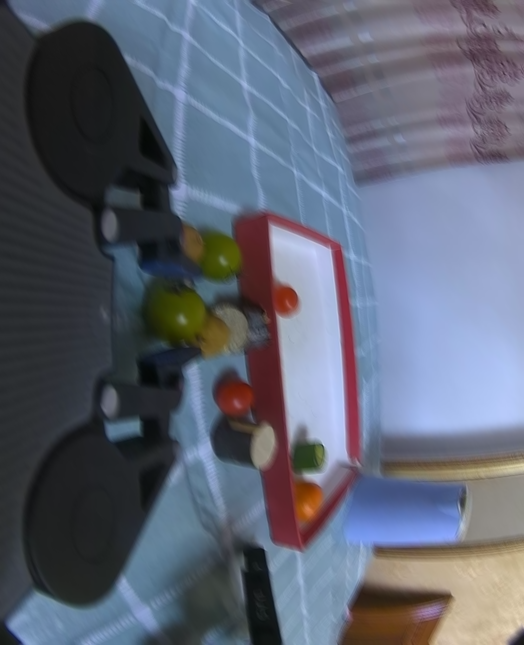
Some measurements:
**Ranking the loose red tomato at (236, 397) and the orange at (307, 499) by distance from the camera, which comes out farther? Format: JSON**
{"result": "orange"}

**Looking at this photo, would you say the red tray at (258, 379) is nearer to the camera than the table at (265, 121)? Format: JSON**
{"result": true}

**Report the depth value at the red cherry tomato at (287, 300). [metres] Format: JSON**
{"result_m": 0.262}

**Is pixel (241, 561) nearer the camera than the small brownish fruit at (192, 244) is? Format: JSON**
{"result": false}

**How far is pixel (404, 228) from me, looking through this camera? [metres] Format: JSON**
{"result_m": 1.161}

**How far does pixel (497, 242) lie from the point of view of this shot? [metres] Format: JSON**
{"result_m": 0.933}

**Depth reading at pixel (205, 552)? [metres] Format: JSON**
{"result_m": 0.162}

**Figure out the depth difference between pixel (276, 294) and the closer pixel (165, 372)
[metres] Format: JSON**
{"result_m": 0.164}

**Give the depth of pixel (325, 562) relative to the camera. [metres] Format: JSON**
{"result_m": 0.350}

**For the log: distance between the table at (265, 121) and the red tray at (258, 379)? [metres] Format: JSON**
{"result_m": 0.291}

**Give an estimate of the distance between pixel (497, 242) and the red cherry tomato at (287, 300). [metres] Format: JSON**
{"result_m": 1.160}

